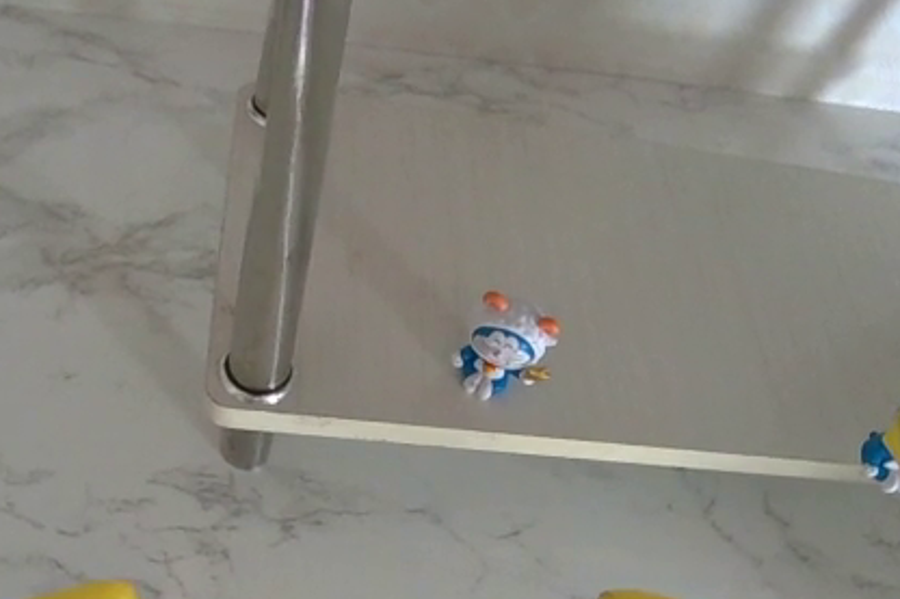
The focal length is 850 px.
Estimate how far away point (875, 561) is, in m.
0.427
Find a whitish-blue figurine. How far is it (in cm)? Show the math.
Location: (511, 338)
Edge pixels: (484, 398), (530, 305)
Apparent size = √((530 - 484)² + (398 - 305)²) = 104 px
Real size ≈ 4.3 cm
Distance = focal length × real size / apparent size = 850 × 4.3 / 104 = 35.1 cm
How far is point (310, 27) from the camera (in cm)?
20.7
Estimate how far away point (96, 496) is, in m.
0.367
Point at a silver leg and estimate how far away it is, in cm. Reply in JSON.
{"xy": [301, 63], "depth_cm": 21.5}
